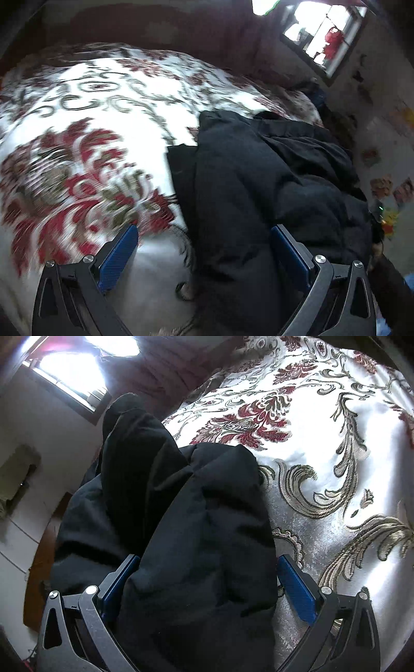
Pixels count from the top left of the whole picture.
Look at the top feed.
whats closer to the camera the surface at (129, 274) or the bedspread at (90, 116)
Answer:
The surface at (129, 274).
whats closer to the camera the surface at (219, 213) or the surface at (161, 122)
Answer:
The surface at (219, 213).
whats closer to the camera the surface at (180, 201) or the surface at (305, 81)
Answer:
The surface at (180, 201).
